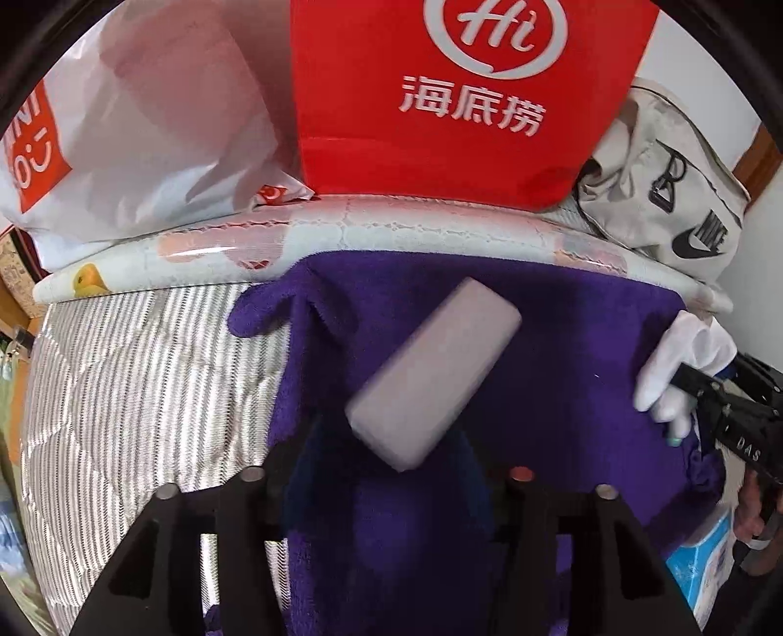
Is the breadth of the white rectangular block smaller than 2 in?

Yes.

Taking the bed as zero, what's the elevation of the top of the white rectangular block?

About 2.2 in.

